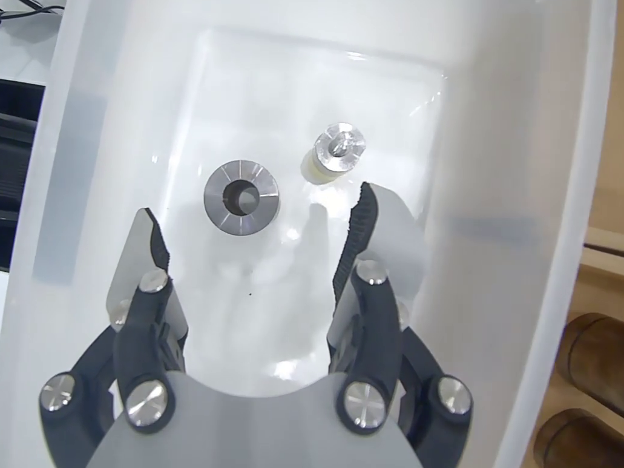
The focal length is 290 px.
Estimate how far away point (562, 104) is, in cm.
9.6
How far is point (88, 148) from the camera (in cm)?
13.2
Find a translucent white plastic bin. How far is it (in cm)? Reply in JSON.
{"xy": [221, 29], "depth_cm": 19.5}
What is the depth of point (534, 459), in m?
0.174
